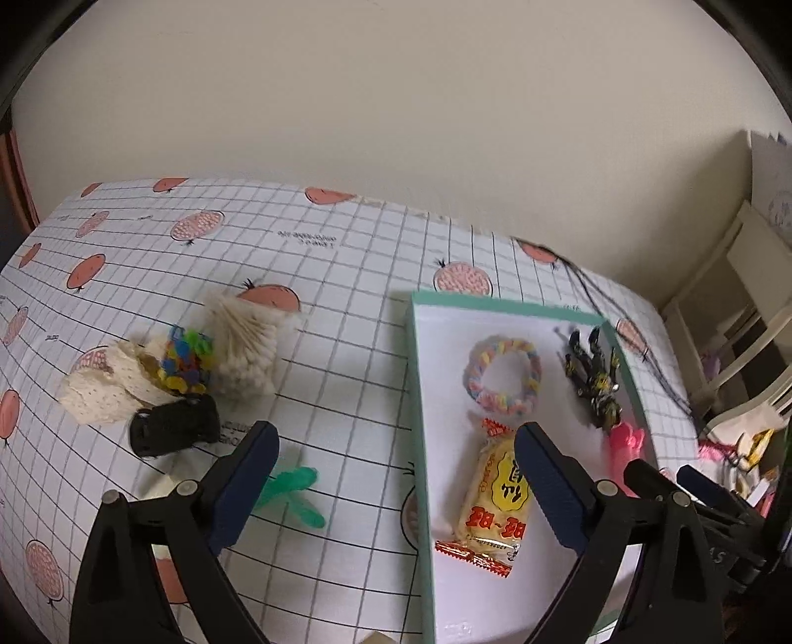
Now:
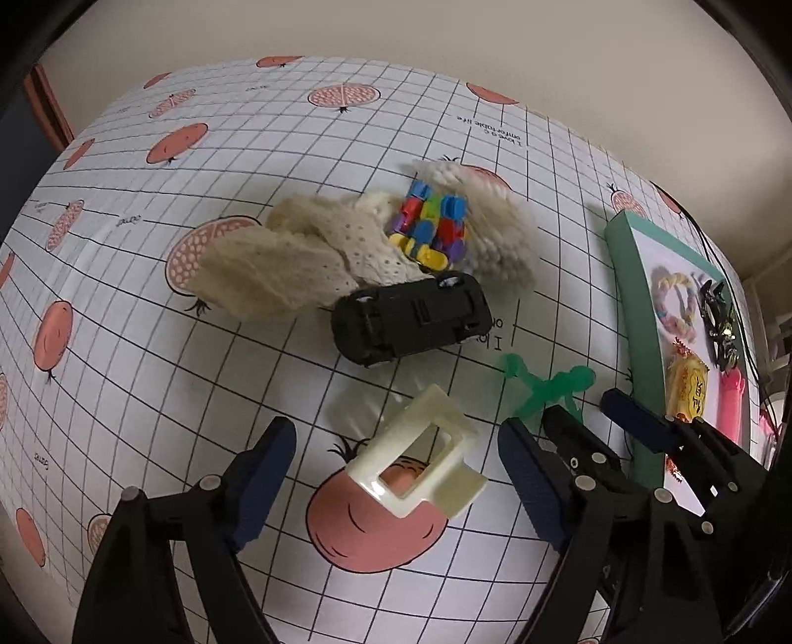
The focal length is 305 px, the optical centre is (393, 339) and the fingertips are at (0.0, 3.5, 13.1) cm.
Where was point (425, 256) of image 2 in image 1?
[173, 384]
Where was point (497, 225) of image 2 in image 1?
[236, 349]
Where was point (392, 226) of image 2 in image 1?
[161, 362]
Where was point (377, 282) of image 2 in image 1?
[151, 403]
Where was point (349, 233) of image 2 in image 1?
[123, 373]
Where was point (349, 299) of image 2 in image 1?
[138, 415]
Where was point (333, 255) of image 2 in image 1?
[118, 388]
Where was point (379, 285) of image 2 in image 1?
[152, 405]
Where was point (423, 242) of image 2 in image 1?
[170, 374]
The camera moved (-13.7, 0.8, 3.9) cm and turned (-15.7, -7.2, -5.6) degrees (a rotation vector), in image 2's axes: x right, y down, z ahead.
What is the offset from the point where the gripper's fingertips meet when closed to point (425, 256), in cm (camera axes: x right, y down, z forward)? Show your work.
Same point in image 1: (173, 384)
Lens distortion: too large to triangulate
Estimated depth ≈ 13.6 cm
Right of the camera = (x − centre x) × depth / focal length = (425 − 393) × 13.6 / 305 = 1.4 cm
Down from the camera = (y − centre y) × depth / focal length = (256 − 339) × 13.6 / 305 = -3.7 cm
Offset = (right, down, depth) − fingertips = (1.4, -3.7, 13.6) − (0.0, 3.5, 13.1) = (1.4, -7.2, 0.5) cm
Would closing now pinch that exact spot? no
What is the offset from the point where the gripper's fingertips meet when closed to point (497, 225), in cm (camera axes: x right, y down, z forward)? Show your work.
Same point in image 1: (236, 349)
Lens distortion: too large to triangulate
Estimated depth ≈ 15.2 cm
Right of the camera ≈ 5.7 cm
Down from the camera ≈ -6.3 cm
Offset = (right, down, depth) − fingertips = (5.7, -6.3, 15.2) − (0.0, 3.5, 13.1) = (5.7, -9.8, 2.1) cm
Would closing now pinch that exact spot? no
